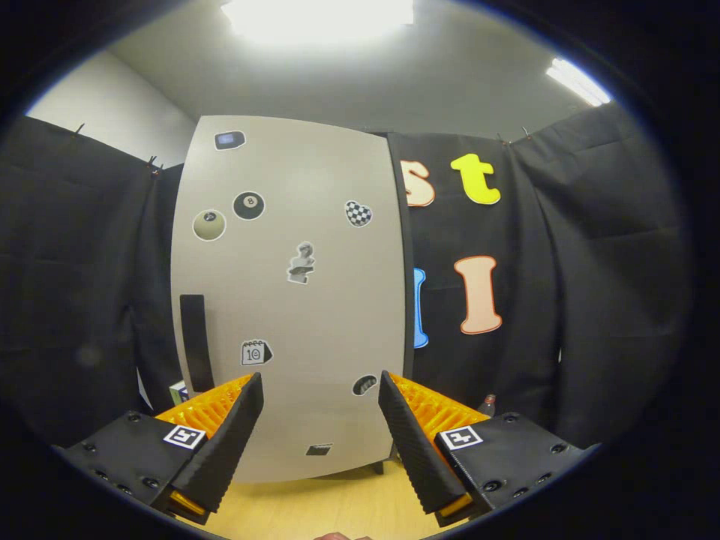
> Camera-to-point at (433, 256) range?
83.5 centimetres
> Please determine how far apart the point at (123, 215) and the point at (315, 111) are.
135.7 centimetres
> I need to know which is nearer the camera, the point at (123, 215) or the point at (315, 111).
The point at (123, 215)
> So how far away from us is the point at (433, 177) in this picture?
88.0 centimetres
